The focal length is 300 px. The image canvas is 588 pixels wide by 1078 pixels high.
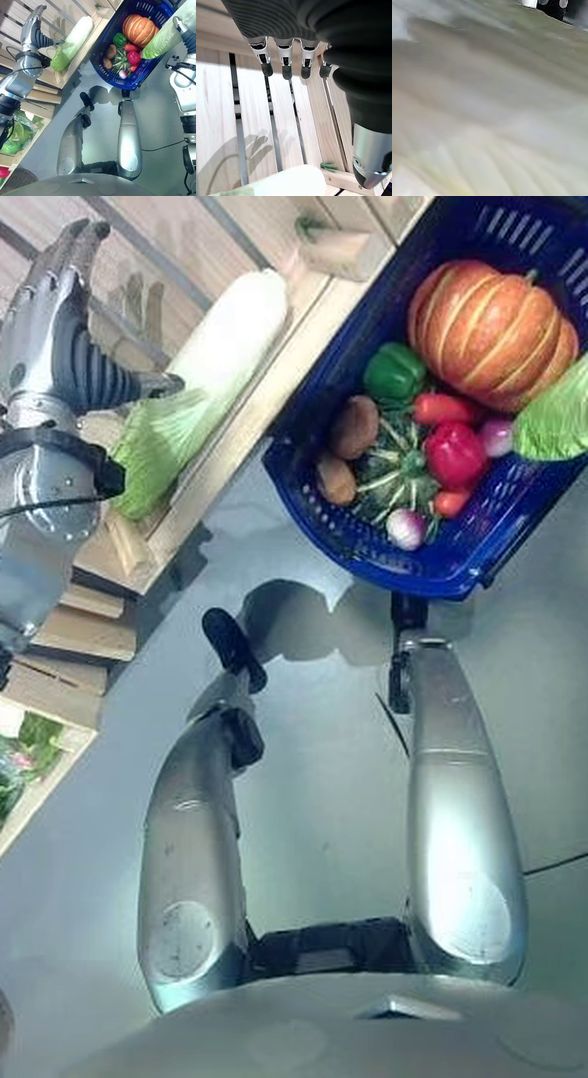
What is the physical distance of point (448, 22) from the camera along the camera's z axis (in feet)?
0.366

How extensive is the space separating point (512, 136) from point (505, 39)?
0.116ft

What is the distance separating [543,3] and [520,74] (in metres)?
0.058

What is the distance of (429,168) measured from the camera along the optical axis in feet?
0.310

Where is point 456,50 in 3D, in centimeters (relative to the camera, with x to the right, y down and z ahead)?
(-1.2, -1.6, 10.4)

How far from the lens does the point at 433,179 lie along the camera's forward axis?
3.71 inches

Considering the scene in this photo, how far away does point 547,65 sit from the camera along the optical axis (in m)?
0.105

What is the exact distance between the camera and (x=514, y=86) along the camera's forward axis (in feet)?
0.327

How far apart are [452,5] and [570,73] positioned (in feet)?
0.171

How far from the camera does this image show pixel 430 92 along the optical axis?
0.317 ft

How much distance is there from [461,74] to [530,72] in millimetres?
23

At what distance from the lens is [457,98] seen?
0.097 metres

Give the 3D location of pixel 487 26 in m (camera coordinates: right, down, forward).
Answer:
(-0.001, -0.027, 0.112)

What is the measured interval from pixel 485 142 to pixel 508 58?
0.096 ft

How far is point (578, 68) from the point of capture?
107 millimetres

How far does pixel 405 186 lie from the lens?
0.095 metres

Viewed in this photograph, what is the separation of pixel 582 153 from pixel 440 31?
0.207 feet

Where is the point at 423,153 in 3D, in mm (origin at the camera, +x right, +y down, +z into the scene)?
(-21, 17, 95)
